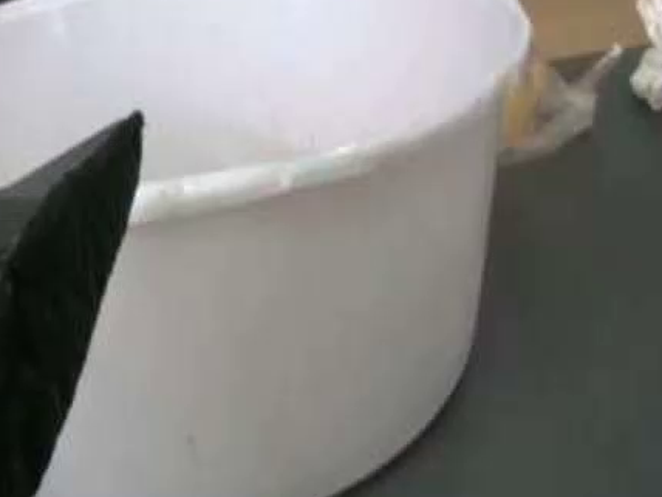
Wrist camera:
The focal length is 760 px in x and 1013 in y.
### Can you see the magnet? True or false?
false

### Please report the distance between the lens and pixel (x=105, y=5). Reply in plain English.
347mm, roughly.

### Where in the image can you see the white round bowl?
(x=248, y=222)

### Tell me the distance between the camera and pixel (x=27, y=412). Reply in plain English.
Looks like 95mm.

